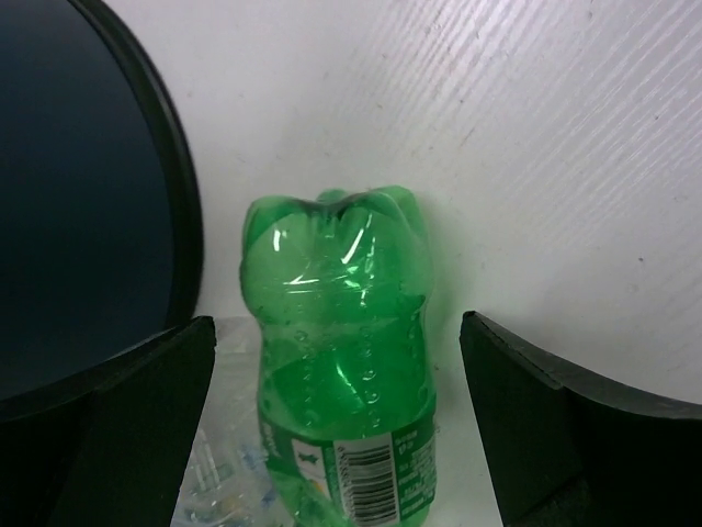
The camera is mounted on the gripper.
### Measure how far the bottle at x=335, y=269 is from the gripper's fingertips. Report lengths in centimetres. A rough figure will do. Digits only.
3

